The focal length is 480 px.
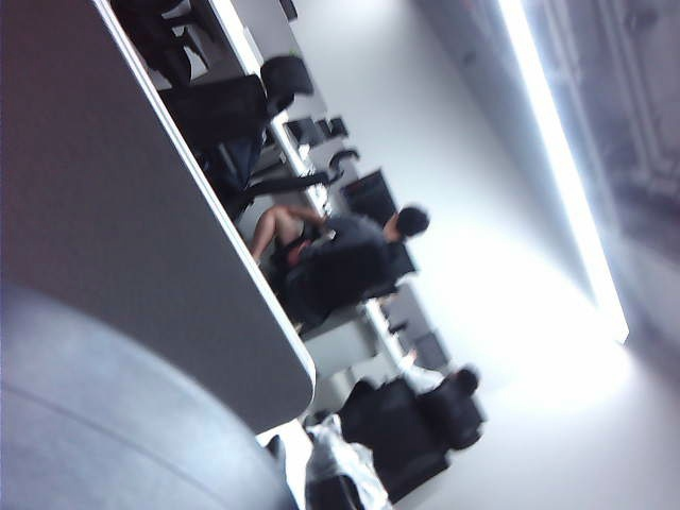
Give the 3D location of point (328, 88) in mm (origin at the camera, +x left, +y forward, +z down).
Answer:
(159, 4442, -1512)

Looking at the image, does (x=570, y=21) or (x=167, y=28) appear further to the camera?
(x=570, y=21)

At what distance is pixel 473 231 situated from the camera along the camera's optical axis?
4408 millimetres

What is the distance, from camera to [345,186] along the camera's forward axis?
12.354 ft

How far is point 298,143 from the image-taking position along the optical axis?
356.5 cm

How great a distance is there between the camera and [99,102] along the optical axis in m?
0.291

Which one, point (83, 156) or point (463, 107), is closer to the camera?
point (83, 156)

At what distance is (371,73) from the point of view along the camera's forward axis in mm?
4436

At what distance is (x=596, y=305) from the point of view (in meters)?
4.324

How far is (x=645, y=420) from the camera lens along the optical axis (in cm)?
330.7

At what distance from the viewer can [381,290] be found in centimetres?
306.0

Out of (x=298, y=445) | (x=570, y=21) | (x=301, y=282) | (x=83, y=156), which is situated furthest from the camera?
(x=570, y=21)

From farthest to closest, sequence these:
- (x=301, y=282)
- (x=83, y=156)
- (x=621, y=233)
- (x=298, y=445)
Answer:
(x=621, y=233) > (x=301, y=282) > (x=298, y=445) > (x=83, y=156)

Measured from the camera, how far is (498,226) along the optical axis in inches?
172.84

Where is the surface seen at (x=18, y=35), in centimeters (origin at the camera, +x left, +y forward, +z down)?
(18.9, 27.7, -12.6)

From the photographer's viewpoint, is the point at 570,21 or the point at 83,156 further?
the point at 570,21

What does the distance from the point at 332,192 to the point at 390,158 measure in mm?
923

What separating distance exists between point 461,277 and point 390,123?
1556 millimetres

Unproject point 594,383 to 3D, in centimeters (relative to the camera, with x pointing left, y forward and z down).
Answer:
(-191.9, 375.4, 100.2)

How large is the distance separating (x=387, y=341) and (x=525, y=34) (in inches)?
103.09

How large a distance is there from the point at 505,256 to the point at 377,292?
182.4 centimetres

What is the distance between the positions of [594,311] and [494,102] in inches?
81.34

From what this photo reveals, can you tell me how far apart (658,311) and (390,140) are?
259.7cm
